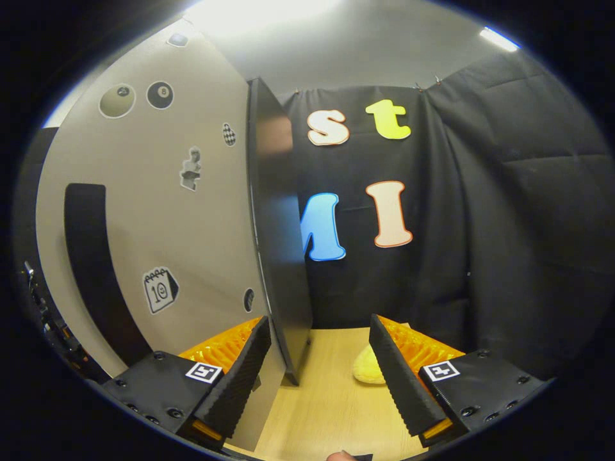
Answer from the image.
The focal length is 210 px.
Along the camera's optical axis, how much farther is the surface at (419, 91) than the beige stickered cabinet door at (177, 211)?
Answer: Looks like 56.8 cm.
Not the pixel distance, the real one: how far is the surface at (456, 203) from the beige stickered cabinet door at (177, 211)?
Answer: The distance is about 89.6 cm.
For this image, determine the depth of the surface at (395, 176).
Answer: Estimated at 77.8 cm.
How far would I have to move to get from the surface at (489, 226) to the surface at (336, 314) in a straight line?
Answer: It comes to 75.4 cm.
Now find how far the surface at (453, 118) is from the surface at (466, 318).
Answer: Roughly 102.2 cm in a straight line.
Depth estimate for the surface at (456, 203), please.
Answer: Estimated at 67.3 cm.
